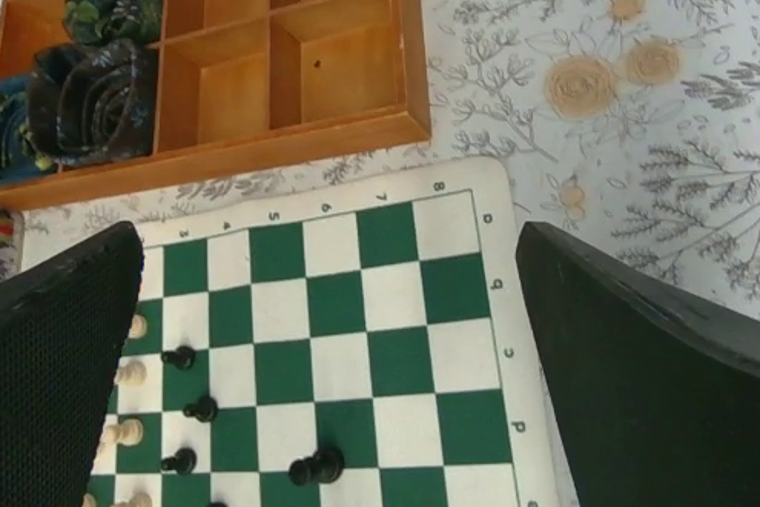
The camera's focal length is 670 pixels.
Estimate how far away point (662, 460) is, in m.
0.09
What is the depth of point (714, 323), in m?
0.09
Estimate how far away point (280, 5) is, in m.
0.45
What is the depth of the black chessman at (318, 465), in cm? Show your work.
True size: about 3.0 cm
Edge pixels: (290, 468), (343, 463)
Size in pixels = sqrt((343 - 290)^2 + (468 - 463)^2) = 53 px
Distance = focal length * true size / size in pixels = 670 * 3.0 / 53 = 37.9 cm
